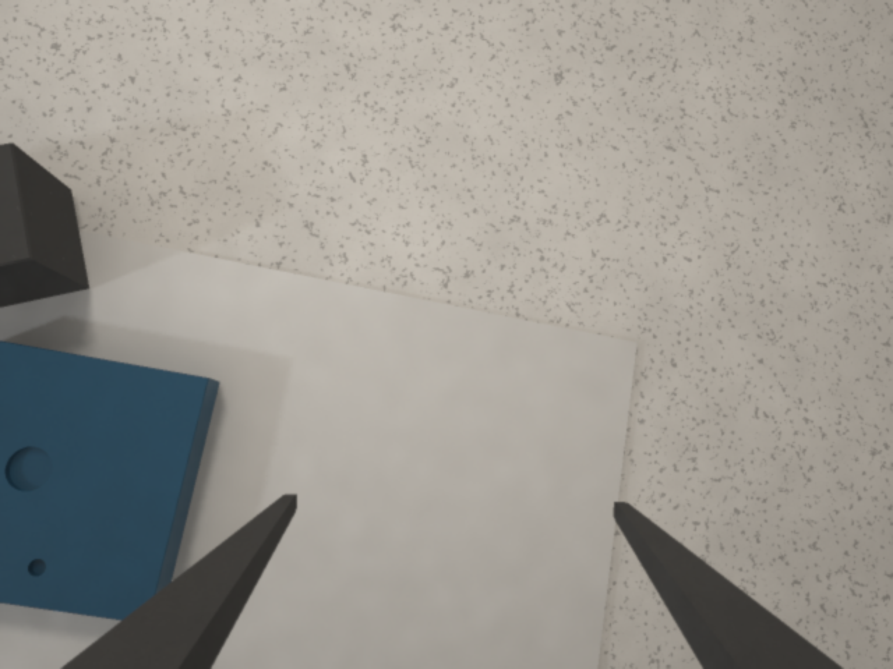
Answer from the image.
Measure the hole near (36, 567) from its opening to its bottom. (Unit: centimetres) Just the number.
0.3
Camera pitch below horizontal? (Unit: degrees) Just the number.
78
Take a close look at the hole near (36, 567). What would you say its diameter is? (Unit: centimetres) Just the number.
0.7
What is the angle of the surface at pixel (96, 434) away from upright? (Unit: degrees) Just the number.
90
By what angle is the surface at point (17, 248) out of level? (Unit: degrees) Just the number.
0
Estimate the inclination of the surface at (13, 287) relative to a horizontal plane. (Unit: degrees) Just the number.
90
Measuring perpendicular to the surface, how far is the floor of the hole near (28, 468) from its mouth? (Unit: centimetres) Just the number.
0.3
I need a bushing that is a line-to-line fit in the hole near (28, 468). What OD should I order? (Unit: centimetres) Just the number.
1.9
